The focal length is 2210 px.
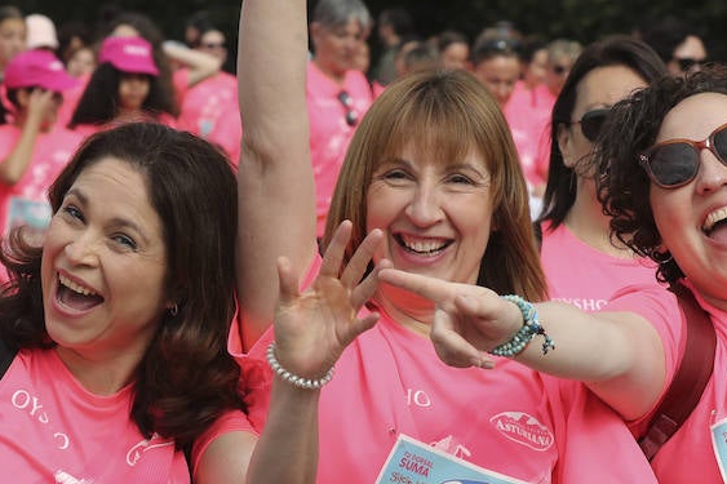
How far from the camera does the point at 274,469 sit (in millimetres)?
3043

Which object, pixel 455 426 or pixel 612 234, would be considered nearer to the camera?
pixel 455 426

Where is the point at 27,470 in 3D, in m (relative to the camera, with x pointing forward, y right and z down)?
(3.24, -0.49, 0.34)

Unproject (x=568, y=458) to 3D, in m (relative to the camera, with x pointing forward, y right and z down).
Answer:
(3.22, 0.30, 0.32)

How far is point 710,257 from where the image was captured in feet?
11.4

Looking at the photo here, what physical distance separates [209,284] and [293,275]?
38 centimetres

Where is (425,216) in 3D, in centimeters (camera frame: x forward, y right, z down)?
(328, 9, -4)

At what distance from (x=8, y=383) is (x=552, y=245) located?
2500 mm

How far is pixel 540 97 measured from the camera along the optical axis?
1580 centimetres

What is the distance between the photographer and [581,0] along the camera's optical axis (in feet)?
79.4

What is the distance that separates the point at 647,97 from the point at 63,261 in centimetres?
100

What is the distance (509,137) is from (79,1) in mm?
29572

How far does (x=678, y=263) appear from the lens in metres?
3.55

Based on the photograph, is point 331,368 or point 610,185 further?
point 610,185

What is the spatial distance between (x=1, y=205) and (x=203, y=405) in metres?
7.35

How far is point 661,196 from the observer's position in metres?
3.51

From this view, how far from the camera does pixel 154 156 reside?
3427 millimetres

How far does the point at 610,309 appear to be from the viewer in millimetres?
3405

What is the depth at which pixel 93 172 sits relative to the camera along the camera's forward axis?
3.42 meters

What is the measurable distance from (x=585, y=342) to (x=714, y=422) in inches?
15.0
